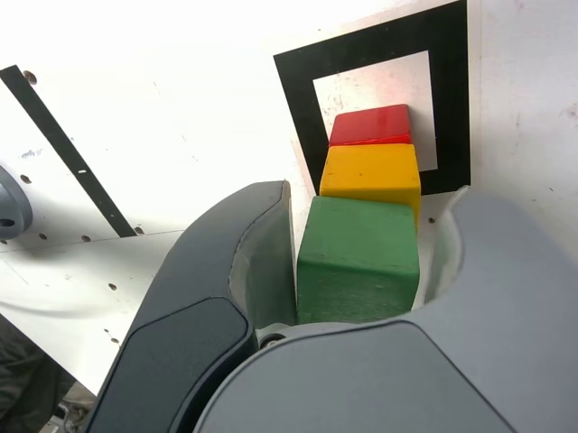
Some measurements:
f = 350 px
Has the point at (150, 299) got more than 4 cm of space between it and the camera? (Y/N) Y
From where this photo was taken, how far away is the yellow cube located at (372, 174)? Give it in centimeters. It's 14.9 cm away.
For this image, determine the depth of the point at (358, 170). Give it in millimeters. It's about 153 mm away.
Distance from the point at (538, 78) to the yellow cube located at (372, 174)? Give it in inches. 4.2 in or so.
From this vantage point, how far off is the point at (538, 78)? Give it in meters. Estimated at 0.175 m.
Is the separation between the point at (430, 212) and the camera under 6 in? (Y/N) N
